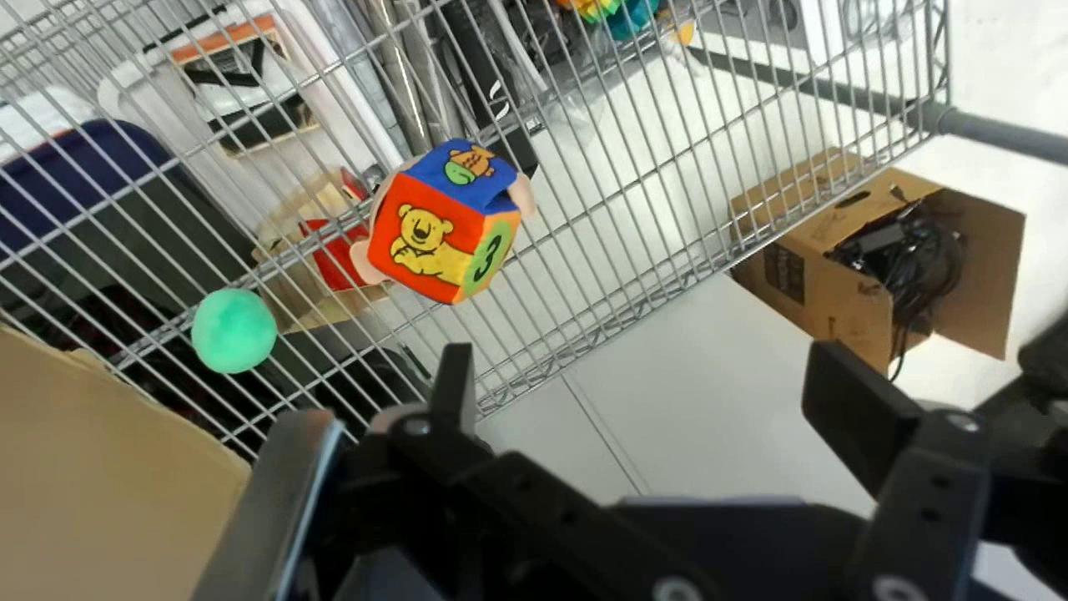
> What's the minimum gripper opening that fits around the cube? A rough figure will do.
0.11 m
